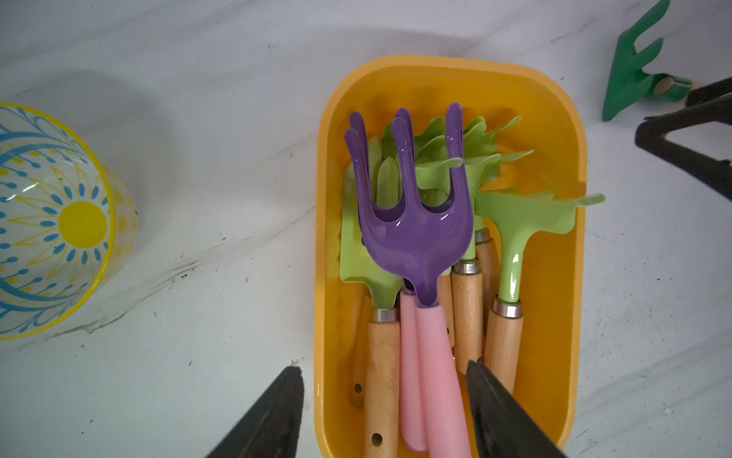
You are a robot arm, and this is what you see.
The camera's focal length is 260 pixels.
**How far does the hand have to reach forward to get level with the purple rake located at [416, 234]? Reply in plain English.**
Approximately 6.5 centimetres.

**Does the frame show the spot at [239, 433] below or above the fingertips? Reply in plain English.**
In the frame, the spot at [239, 433] is below the fingertips.

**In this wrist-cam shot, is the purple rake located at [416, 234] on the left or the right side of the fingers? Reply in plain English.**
right

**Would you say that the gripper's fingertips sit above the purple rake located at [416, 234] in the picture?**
No.

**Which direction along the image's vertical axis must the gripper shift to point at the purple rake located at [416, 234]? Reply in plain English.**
It's up.

